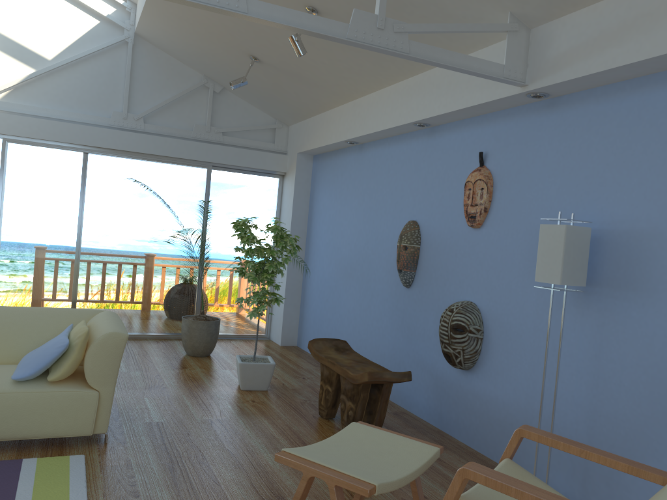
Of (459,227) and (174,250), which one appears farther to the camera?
(174,250)

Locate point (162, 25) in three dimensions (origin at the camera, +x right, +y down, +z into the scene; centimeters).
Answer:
(-164, -216, 555)

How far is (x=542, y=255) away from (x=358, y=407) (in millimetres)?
1522

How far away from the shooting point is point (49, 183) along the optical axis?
5.85 metres

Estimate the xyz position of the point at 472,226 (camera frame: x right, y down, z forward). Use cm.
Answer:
(93, -15, 386)

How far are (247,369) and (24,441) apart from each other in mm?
1717

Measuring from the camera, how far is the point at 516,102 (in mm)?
3508

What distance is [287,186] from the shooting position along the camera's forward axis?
266 inches

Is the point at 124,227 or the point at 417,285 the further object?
the point at 124,227

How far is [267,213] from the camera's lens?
6.87 metres

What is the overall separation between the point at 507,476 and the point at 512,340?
179 cm

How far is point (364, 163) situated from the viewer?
5.44 metres

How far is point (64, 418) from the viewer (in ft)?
10.3

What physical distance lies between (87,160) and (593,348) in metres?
5.12

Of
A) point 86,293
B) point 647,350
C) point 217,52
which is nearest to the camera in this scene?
point 647,350

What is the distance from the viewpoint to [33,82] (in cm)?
576

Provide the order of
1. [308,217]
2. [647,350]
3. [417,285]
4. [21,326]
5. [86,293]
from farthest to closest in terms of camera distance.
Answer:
[308,217] > [86,293] > [417,285] > [21,326] > [647,350]

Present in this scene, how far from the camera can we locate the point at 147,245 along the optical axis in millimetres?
6277

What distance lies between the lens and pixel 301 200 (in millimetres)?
6586

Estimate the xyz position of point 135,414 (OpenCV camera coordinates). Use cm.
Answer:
(-132, 109, 383)

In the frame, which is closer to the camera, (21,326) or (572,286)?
(572,286)

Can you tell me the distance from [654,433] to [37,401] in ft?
10.1

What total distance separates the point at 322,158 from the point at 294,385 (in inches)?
103
